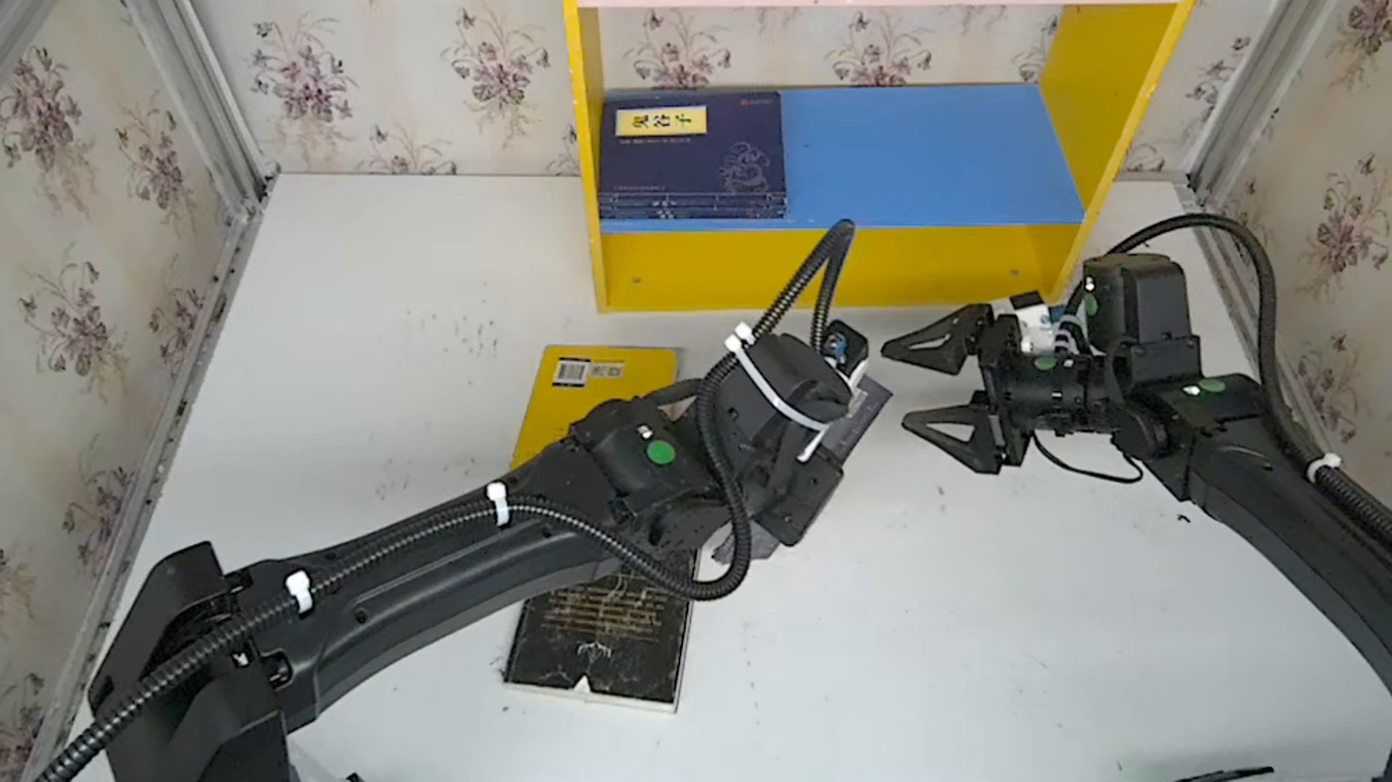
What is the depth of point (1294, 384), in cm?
111.9
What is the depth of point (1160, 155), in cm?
128.6
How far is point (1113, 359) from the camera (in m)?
0.665
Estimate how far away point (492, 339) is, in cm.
108.2
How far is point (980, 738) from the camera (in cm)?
82.4
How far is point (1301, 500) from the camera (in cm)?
54.1
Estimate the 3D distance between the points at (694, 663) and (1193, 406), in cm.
46.1
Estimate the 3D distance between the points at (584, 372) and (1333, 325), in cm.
79.4
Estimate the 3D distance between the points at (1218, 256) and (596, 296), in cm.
75.0
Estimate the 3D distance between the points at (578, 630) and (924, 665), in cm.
29.6
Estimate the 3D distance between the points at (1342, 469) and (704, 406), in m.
0.814
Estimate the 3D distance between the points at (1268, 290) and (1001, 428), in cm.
20.2
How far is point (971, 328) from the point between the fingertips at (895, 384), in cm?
9.6
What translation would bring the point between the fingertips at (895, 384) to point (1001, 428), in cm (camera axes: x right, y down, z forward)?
6.6, 2.5, -7.0
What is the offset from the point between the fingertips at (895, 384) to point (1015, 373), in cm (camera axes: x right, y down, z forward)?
7.4, -1.6, -7.7
